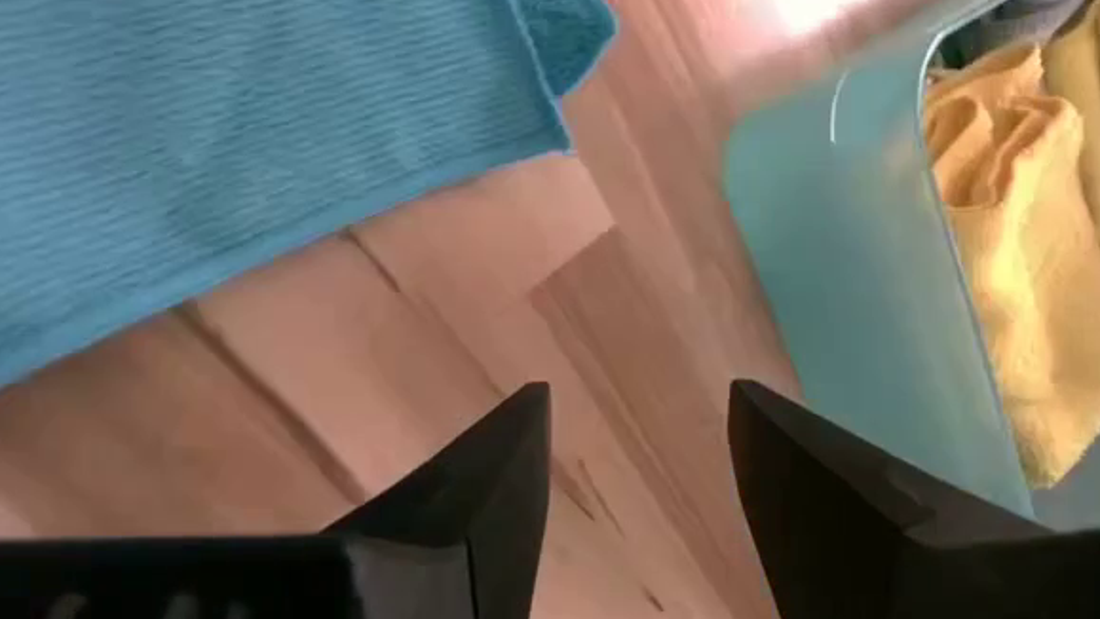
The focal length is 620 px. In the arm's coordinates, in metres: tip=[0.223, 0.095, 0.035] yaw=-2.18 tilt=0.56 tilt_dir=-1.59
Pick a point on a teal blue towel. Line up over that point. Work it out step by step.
Teal blue towel: at (225, 101)
Spot straight below the gripper: (529, 365)
Offset right in the image: about -0.065 m
Offset up in the image: about 0.057 m
Image right, in the arm's axes = (cos(yaw), sin(yaw)) = (cos(-2.18), sin(-2.18)) = (-0.572, -0.820)
Image up, in the arm's axes = (-sin(yaw), cos(yaw)) = (0.820, -0.572)
Move = offset right * image right + offset up * image up = -0.065 * (-0.572, -0.820) + 0.057 * (0.820, -0.572) = (0.084, 0.021) m
Goal = tip + move = (0.223, 0.095) + (0.084, 0.021) = (0.307, 0.116) m
Distance to move = sqrt(0.084^2 + 0.021^2) = 0.087 m
Lined up before the move (within 0.02 m)? 0.087 >= 0.02, so no
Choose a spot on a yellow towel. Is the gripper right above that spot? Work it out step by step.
Yellow towel: at (1002, 130)
Spot straight below the gripper: (529, 365)
Offset right in the image: about 0.153 m
Offset up in the image: about 0.070 m
Image right, in the arm's axes = (cos(yaw), sin(yaw)) = (cos(-2.18), sin(-2.18)) = (-0.572, -0.820)
Image up, in the arm's axes = (-sin(yaw), cos(yaw)) = (0.820, -0.572)
Move = offset right * image right + offset up * image up = 0.153 * (-0.572, -0.820) + 0.070 * (0.820, -0.572) = (-0.030, -0.165) m
Goal = tip + move = (0.223, 0.095) + (-0.030, -0.165) = (0.193, -0.070) m
Distance to move = sqrt((-0.030)^2 + (-0.165)^2) = 0.168 m
Lined up (within 0.02 m)? 0.168 >= 0.02, so no
